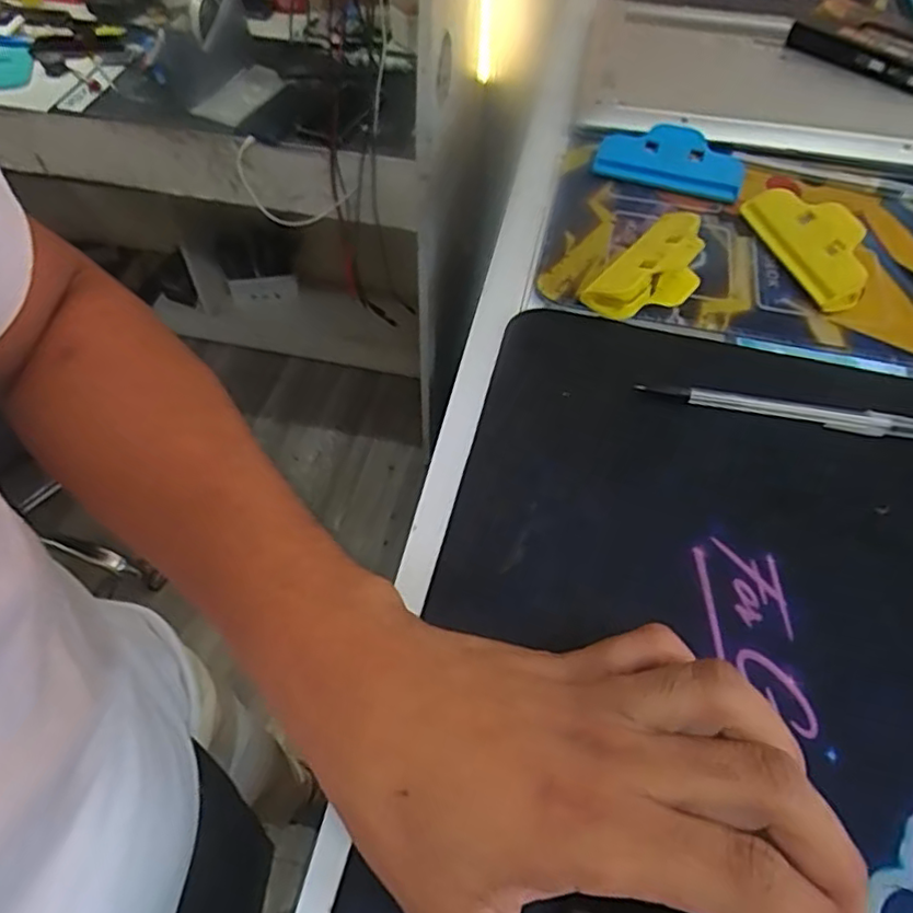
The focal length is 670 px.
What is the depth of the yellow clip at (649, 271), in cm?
39.4
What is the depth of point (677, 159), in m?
0.45
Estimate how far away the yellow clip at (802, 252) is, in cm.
41.3
